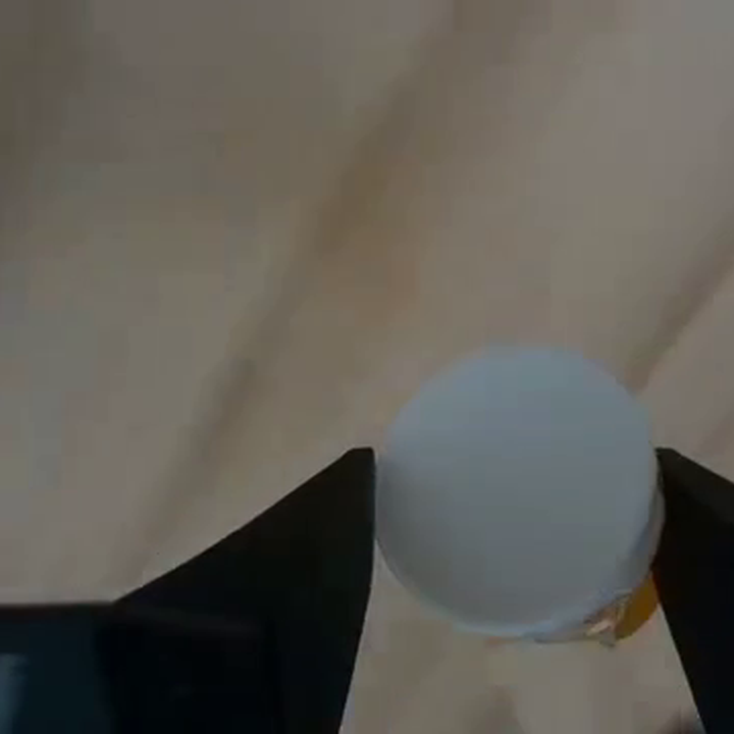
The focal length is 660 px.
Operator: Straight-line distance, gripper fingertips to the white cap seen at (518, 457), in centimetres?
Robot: 1.3 centimetres
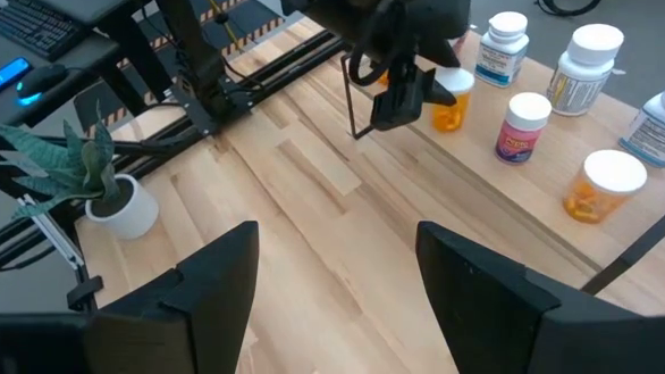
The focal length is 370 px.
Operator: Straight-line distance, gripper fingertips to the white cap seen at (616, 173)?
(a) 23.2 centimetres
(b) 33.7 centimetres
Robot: (b)
